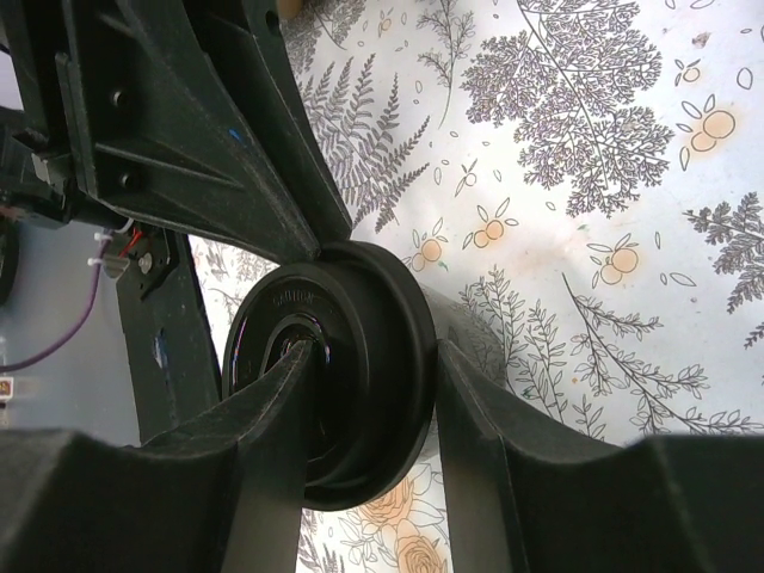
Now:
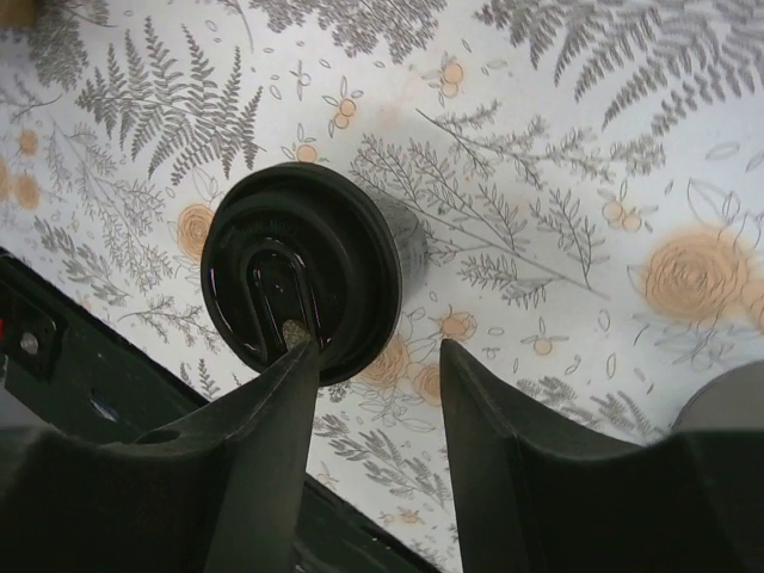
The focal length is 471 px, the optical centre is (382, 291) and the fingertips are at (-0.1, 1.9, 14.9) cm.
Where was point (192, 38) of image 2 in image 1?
[396, 89]
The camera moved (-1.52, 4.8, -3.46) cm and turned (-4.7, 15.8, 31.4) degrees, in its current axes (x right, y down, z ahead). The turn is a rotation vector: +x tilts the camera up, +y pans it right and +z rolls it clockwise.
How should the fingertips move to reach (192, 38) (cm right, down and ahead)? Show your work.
Match in image 1: (396, 89)
Lens distortion: small
Without the rotation = (396, 89) rotated by (4.7, -15.8, -31.4) degrees = (136, 90)
Disparity in x = 136 − 192 = -56 px
Pixels from centre = 136 − 382 = -246 px
Depth = (focal length × move right − pixels from centre × move ahead) / disparity = (471 × (-1.52) − (-246) × (-3.46)) / (-56) = (-715.92 − 851.16) / (-56) = -1567.08 / (-56) = 28.0 cm
Right of the camera ≈ -11.4 cm
Down from the camera ≈ -15.3 cm
From the fingertips = (right, down, depth) − fingertips = (-11.4, -15.3, 28.0) − (-0.1, 1.9, 14.9) = (-11.3, -17.2, 13.1) cm
Between the fingers? no
